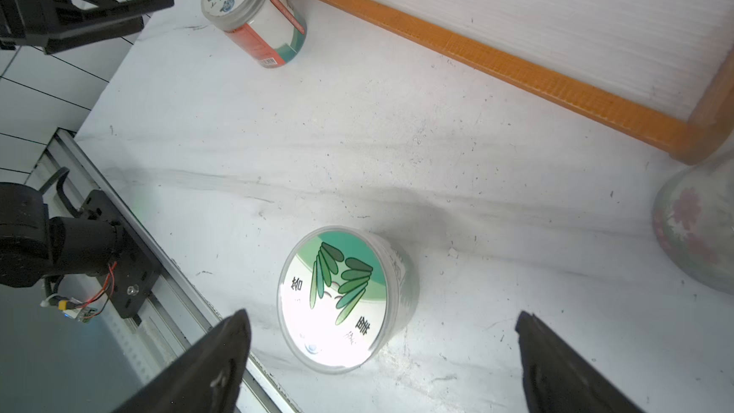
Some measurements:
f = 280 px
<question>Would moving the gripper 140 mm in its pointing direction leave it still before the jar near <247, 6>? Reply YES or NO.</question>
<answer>YES.</answer>
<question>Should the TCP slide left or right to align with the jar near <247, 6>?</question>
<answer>Left.</answer>
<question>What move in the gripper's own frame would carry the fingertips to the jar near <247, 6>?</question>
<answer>Left 143 mm, up 98 mm and forward 274 mm.</answer>
